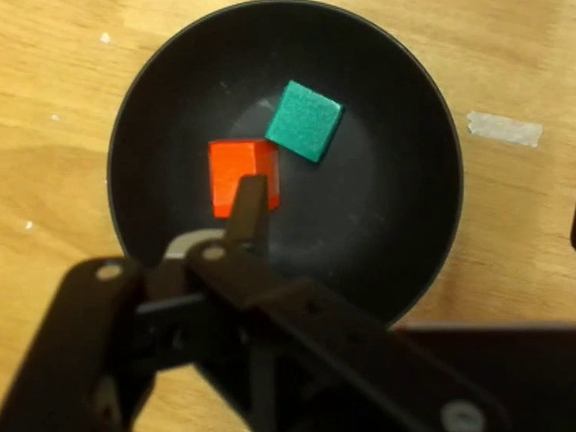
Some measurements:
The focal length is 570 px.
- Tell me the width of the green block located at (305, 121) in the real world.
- Roughly 3.5 centimetres.
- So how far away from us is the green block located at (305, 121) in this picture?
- I'd say 31.9 centimetres.
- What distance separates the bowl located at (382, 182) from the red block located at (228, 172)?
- Straight line: 8.8 centimetres.
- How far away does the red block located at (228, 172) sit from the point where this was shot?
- 30.5 centimetres.
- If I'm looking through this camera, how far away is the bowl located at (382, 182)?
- The bowl located at (382, 182) sits about 32.8 centimetres away.
